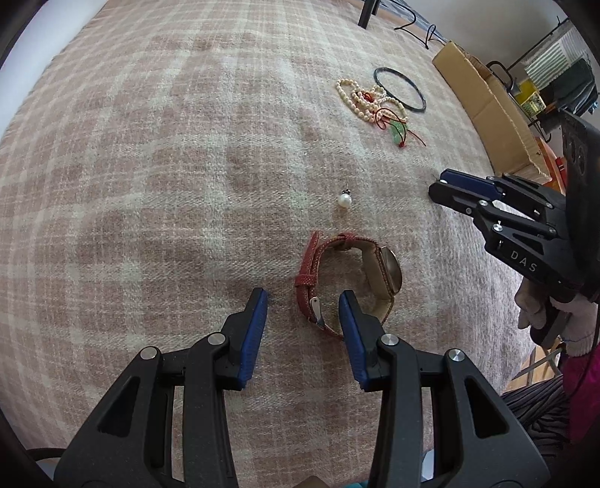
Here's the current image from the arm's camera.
In this picture, how far from the camera is the surface at 180,235? In m, please. Roughly is fine. Return JSON.
=> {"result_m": 0.11}
Which one's nearer, the red-strapped gold wristwatch or the surface at 489,148? Return JSON.
=> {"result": "red-strapped gold wristwatch"}
Can you estimate how far the surface at 221,256 is from the plaid blanket seen at 149,187? In m, please. Roughly is fine. Return JSON.
=> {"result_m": 0.06}
